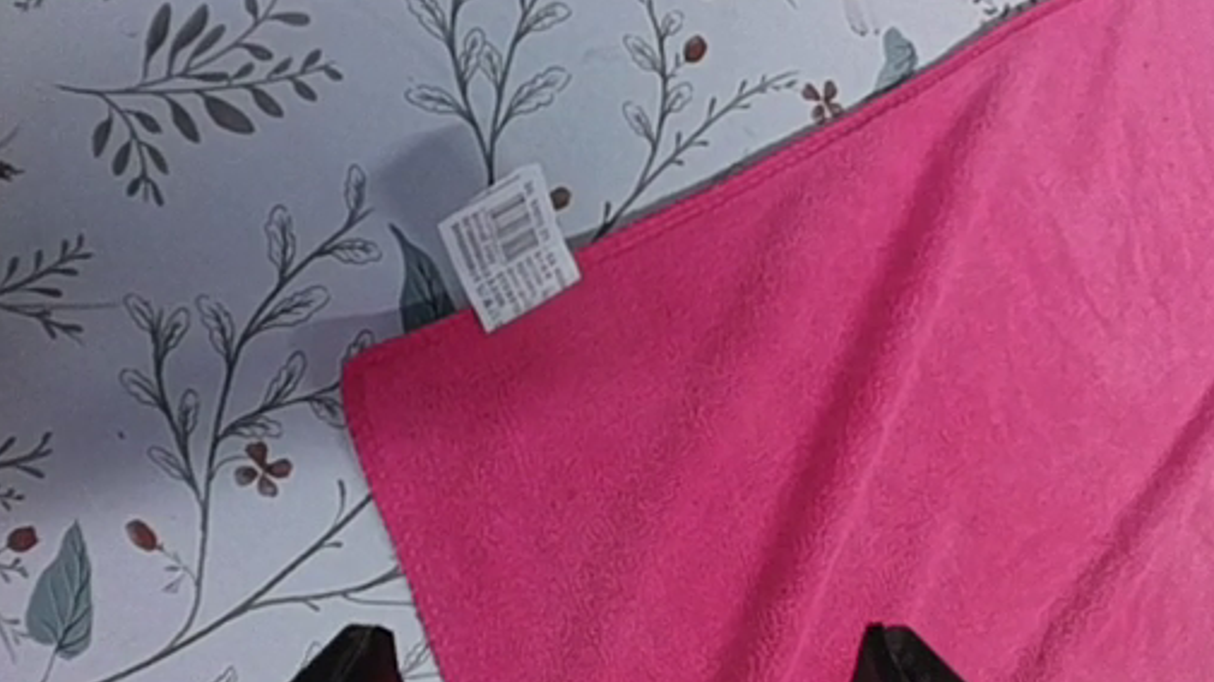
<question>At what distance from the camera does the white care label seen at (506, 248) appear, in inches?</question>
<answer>7.1 in</answer>
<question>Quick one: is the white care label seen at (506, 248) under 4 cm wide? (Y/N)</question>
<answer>Y</answer>
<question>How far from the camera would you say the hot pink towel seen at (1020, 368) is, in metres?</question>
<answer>0.226 m</answer>
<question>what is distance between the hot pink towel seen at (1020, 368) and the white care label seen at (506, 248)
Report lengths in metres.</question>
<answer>0.156 m</answer>
